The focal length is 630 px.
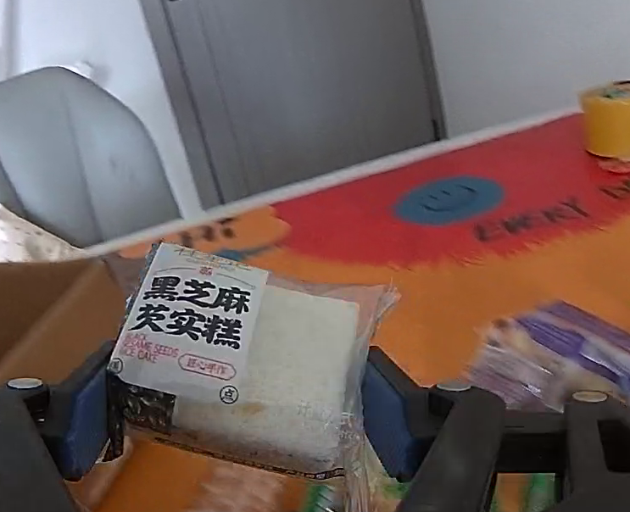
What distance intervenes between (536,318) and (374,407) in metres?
0.229

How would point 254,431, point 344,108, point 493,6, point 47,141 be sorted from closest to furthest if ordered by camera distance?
point 254,431 → point 47,141 → point 493,6 → point 344,108

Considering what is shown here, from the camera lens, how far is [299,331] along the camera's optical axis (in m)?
0.131

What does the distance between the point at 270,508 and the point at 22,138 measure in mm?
886

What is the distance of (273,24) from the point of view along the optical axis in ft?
6.225

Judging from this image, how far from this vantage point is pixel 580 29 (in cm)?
114.6

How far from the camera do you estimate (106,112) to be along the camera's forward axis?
0.979m

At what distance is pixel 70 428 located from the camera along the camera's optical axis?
93 mm

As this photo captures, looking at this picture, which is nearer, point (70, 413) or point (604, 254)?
point (70, 413)

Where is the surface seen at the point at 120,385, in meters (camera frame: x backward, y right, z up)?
(-0.119, -0.038, -0.026)

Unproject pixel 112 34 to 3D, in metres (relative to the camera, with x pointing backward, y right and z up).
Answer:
(-1.796, -0.616, 0.681)

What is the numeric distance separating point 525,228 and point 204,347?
383mm

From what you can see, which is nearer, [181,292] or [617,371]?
[181,292]

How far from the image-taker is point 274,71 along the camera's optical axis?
1.963 metres

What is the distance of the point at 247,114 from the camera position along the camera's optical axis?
2.001 meters

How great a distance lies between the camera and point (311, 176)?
7.020ft

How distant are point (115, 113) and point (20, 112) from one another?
0.543 feet

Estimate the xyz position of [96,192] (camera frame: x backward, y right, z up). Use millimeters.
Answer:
(-1008, -363, 103)

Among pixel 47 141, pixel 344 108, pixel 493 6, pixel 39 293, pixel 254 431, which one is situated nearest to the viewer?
pixel 254 431

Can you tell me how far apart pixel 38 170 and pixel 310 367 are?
3.173 feet

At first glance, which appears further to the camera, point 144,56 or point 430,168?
point 144,56

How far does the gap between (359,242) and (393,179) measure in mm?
123

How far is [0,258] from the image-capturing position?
0.862 metres
